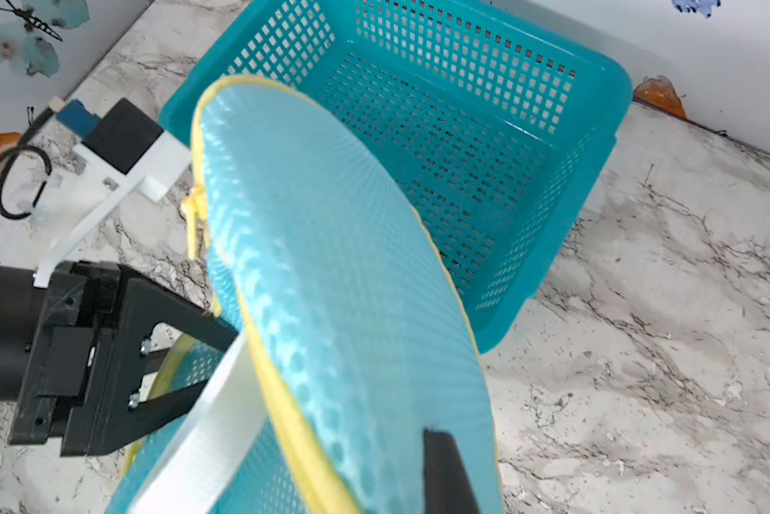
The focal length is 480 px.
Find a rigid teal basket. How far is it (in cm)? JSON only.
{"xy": [482, 106], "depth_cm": 51.4}
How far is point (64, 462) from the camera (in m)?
0.435
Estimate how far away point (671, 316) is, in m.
0.421
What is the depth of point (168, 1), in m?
0.632
